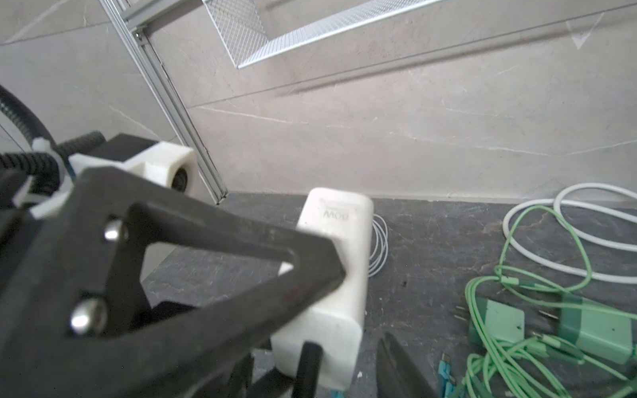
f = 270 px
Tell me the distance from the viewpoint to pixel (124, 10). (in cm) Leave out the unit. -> 54.7
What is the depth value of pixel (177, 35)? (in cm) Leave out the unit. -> 54.8
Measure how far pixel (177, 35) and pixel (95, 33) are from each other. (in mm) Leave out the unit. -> 160
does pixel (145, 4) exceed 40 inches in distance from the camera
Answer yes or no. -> No.
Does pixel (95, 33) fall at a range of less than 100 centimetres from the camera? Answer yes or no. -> Yes.
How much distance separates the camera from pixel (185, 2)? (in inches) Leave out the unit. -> 19.4
